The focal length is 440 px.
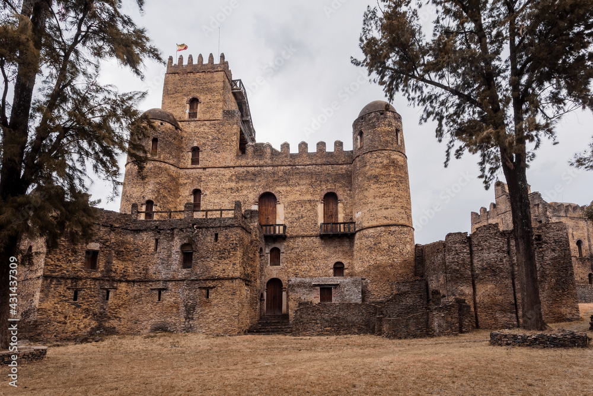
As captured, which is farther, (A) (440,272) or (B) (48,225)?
(A) (440,272)

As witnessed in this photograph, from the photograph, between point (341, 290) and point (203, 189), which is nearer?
point (341, 290)

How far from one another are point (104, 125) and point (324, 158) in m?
18.0

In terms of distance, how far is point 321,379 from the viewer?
31.1 ft

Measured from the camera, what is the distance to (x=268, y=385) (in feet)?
29.9

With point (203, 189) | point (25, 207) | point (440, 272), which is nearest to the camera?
point (25, 207)

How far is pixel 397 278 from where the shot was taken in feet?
78.4

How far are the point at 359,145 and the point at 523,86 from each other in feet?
44.9

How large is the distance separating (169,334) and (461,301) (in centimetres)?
1316

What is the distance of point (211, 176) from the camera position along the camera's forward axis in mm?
28953

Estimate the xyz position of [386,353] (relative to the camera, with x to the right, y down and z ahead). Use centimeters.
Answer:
(276, 474, 1336)

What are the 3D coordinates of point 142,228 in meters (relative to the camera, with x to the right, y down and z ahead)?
(-8.01, 1.57, 22.80)

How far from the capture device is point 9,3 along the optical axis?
1216cm

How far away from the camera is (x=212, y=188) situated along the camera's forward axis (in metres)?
28.7

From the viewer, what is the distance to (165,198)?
27.5 m

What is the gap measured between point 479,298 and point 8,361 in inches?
673

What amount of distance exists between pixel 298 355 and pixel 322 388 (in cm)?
532

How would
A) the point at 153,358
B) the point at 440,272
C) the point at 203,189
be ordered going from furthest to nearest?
the point at 203,189
the point at 440,272
the point at 153,358

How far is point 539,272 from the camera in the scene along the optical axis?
1788 centimetres

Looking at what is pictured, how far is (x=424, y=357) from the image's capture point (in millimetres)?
11578

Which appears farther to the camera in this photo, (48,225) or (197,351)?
(197,351)

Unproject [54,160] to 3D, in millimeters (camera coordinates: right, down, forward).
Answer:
(-6304, -990, 11422)

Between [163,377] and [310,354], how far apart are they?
5.09 metres
